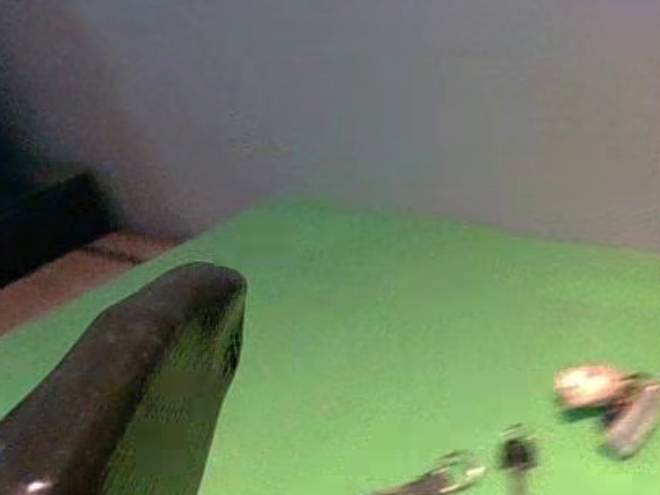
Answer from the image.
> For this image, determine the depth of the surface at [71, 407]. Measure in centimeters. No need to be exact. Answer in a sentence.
The z-distance from the camera to the surface at [71, 407] is 7 cm.
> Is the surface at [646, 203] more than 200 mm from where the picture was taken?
Yes.
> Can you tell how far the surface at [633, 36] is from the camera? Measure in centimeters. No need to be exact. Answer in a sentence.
The depth of the surface at [633, 36] is 50 cm.
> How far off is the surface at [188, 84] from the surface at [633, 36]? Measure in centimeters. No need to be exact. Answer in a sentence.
distance from the surface at [633, 36] to the surface at [188, 84] is roughly 55 cm
